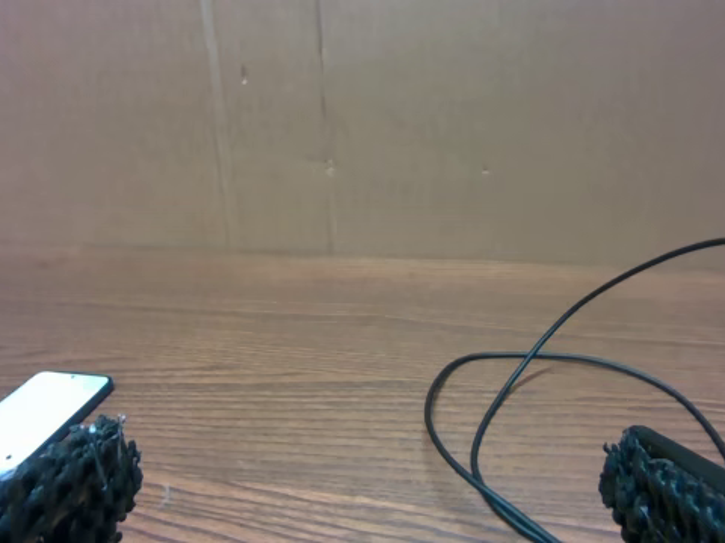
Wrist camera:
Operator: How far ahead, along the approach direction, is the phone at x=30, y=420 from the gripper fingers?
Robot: 8.3 inches
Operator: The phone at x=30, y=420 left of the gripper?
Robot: Yes
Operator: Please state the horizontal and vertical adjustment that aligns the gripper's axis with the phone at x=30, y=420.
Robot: Left by 10.4 inches; down by 7.2 inches
